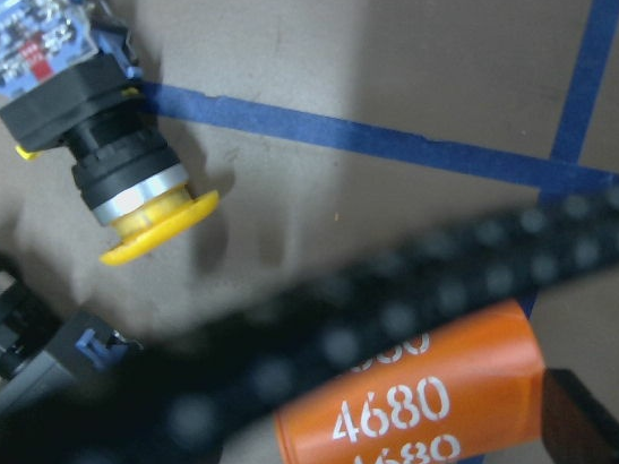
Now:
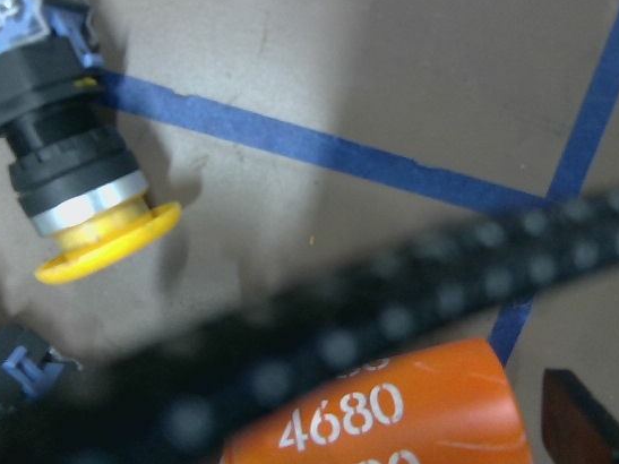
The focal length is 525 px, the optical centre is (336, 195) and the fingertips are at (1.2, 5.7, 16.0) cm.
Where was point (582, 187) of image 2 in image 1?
[582, 147]
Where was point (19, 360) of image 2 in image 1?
[89, 340]
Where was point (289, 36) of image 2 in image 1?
[300, 36]
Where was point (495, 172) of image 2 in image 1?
[498, 140]
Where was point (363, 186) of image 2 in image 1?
[379, 163]
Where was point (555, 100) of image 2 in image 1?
[547, 68]
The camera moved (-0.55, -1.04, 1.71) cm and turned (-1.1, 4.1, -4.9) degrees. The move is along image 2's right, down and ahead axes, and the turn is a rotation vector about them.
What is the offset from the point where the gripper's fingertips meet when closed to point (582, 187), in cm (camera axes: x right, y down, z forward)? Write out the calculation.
Same point in image 1: (582, 147)
Lens distortion: small
Corrected for the turn = (582, 147) rotated by (1.1, -4.1, 4.9) degrees = (541, 157)
Shift in x = 541 - 582 = -41 px
Pixels from centre = 541 - 336 = 205 px
Depth = (focal length * move right - pixels from centre * move ahead) / shift = (525 * (-0.55) - 205 * 1.71) / (-41) = (-288.75 - 350.55) / (-41) = -639.3 / (-41) = 15.6 cm
Right of the camera = (x - centre x) * depth / focal length = (582 - 336) * 15.6 / 525 = 7.3 cm
Down from the camera = (y - centre y) * depth / focal length = (187 - 195) * 15.6 / 525 = -0.2 cm
From the fingertips = (right, down, depth) - fingertips = (7.3, -0.2, 15.6) - (1.2, 5.7, 16.0) = (6.1, -5.9, -0.4) cm
Between the fingers? no
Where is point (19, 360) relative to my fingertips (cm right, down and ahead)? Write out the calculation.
Same point in image 1: (89, 340)
Lens distortion: small
Corrected for the turn = (89, 340) rotated by (1.1, -4.1, 4.9) degrees = (31, 311)
Shift in y = 311 - 360 = -49 px
Pixels from centre = 311 - 195 = 116 px
Depth = (focal length * move down - pixels from centre * move ahead) / shift = (525 * (-1.04) - 116 * 1.71) / (-49) = (-546 - 198.36) / (-49) = -744.36 / (-49) = 15.2 cm
Right of the camera = (x - centre x) * depth / focal length = (19 - 336) * 15.2 / 525 = -9.2 cm
Down from the camera = (y - centre y) * depth / focal length = (360 - 195) * 15.2 / 525 = 4.8 cm
From the fingertips = (right, down, depth) - fingertips = (-9.2, 4.8, 15.2) - (1.2, 5.7, 16.0) = (-10.4, -0.9, -0.8) cm
Between the fingers? no
